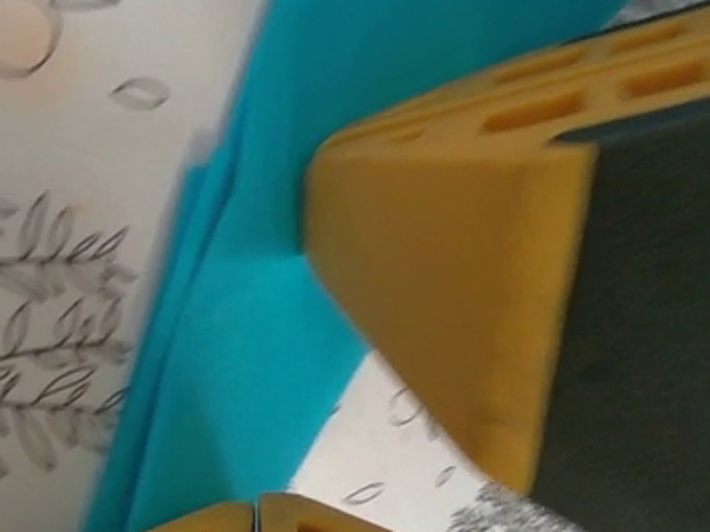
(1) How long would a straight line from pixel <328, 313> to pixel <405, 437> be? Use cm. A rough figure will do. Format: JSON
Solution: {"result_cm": 3}
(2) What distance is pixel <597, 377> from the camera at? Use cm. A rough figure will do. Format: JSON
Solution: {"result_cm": 7}
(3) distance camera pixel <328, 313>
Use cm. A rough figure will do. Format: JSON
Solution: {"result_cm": 11}
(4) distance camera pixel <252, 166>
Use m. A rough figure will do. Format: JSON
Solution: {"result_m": 0.09}
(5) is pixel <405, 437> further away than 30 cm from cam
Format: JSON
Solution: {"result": false}
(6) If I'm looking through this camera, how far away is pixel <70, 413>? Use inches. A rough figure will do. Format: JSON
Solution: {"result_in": 3}
